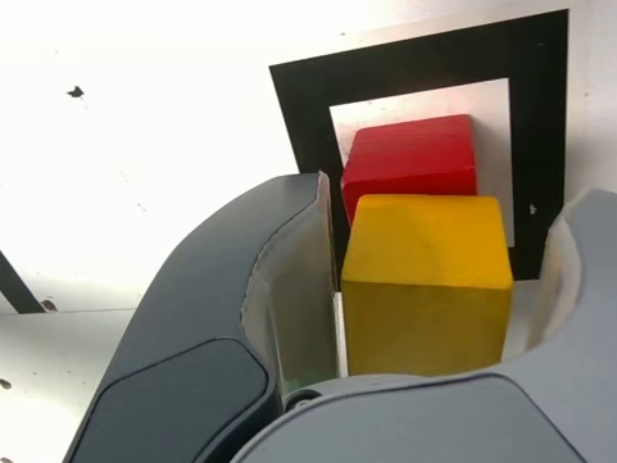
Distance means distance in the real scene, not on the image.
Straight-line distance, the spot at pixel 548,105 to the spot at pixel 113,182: 17.6 cm.
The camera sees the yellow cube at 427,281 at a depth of 11.6 cm.
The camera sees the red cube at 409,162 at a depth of 15.3 cm.
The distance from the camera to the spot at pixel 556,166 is 17.6 cm.
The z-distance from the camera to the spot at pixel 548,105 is 16.5 cm.
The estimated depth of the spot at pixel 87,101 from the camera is 19.9 cm.
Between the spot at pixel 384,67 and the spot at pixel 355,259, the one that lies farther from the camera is the spot at pixel 384,67.
